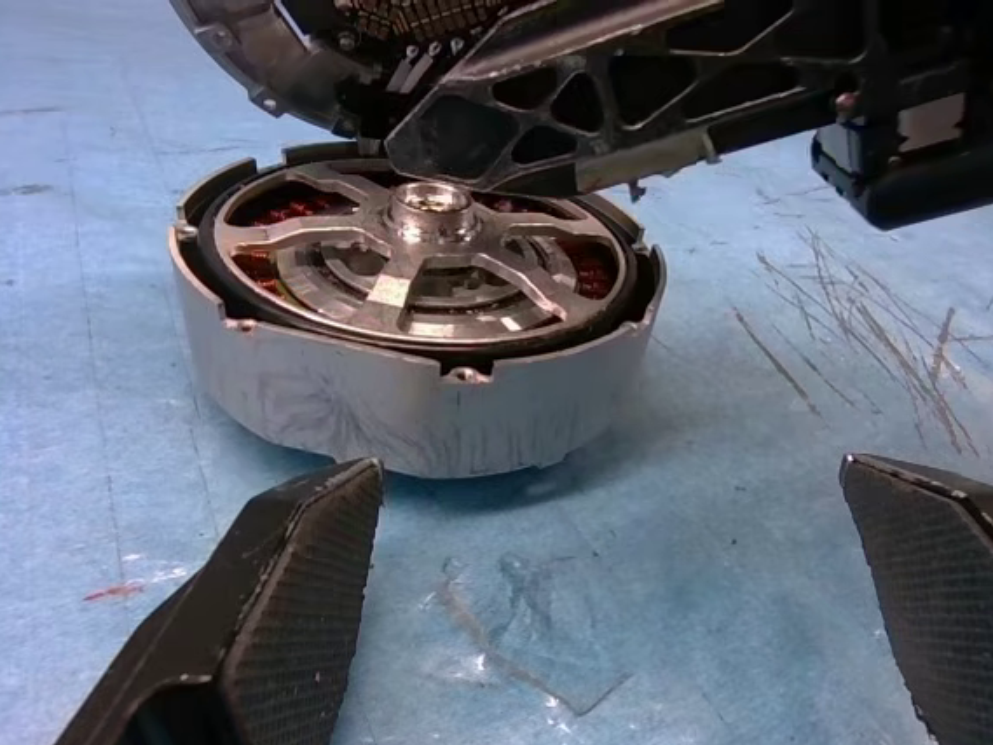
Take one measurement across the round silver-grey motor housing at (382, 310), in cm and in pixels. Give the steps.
Actual size ≈ 8.2 cm
Edge pixels: (175, 266), (639, 365)
Size in the image = √((639 - 175)² + (365 - 266)²) = 474 px
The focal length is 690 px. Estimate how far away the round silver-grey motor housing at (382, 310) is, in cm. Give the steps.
Depth = focal length × actual size / size in the image = 690 × 8.2 / 474 = 11.9 cm
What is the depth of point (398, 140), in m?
0.115
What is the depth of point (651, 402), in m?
0.162
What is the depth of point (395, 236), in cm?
12.8
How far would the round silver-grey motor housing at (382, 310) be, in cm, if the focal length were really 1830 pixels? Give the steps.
Depth = focal length × actual size / size in the image = 1830 × 8.2 / 474 = 31.7 cm
